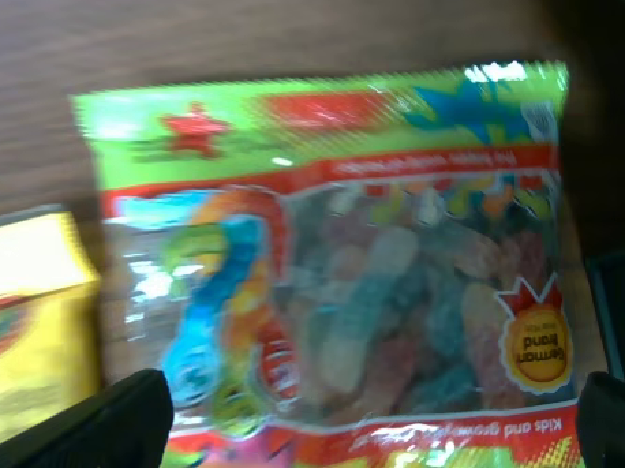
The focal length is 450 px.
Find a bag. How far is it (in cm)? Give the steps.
Position in the image: (329, 206)
Edges: (121, 292), (553, 272)
Size in the image = √((553 − 121)² + (292 − 272)²) = 432 px
Real size ≈ 14.5 cm
Depth = focal length × real size ÷ size in the image = 450 × 14.5 ÷ 432 = 15.1 cm
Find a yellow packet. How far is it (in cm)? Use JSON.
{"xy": [14, 356], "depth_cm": 13.0}
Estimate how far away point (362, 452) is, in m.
0.140
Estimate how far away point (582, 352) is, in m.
0.139
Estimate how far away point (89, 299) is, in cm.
15.0
